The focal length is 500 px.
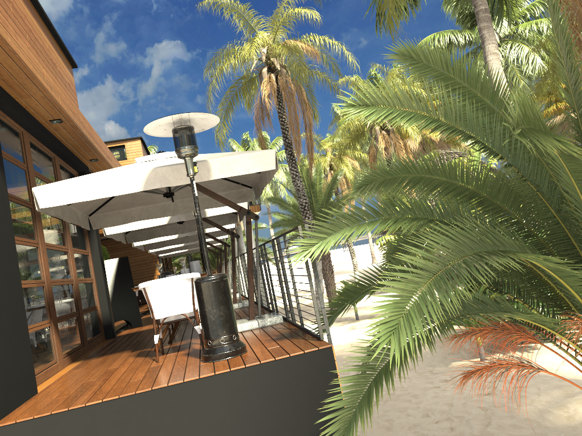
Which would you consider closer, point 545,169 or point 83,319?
point 545,169

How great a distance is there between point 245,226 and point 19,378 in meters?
18.8

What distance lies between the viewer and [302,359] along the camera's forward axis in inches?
155

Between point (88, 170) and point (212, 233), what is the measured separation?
5.61 m

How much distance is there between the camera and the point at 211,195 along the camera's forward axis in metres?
6.25

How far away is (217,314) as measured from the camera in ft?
14.3

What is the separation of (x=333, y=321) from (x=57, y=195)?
9.47ft

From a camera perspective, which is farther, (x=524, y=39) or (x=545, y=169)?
(x=524, y=39)

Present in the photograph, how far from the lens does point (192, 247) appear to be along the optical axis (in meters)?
17.2

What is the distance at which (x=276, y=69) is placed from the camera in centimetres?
2028

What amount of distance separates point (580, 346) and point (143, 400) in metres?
3.33

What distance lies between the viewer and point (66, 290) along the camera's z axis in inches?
259

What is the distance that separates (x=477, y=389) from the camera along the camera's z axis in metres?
7.58

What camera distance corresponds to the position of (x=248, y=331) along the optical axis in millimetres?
5817

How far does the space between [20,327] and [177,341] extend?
2141mm

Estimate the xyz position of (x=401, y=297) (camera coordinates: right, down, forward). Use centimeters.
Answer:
(61, 49, 278)

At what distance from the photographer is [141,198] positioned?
278 inches

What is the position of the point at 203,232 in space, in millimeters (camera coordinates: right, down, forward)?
(-789, 218, 4556)

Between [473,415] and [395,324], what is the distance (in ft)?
15.4

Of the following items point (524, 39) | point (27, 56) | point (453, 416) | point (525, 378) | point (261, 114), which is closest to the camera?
point (525, 378)

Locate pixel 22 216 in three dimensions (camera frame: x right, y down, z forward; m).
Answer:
(-2.89, 0.09, 5.42)

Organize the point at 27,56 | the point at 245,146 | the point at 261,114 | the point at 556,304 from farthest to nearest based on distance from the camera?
the point at 245,146, the point at 261,114, the point at 27,56, the point at 556,304

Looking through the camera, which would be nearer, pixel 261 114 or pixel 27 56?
pixel 27 56
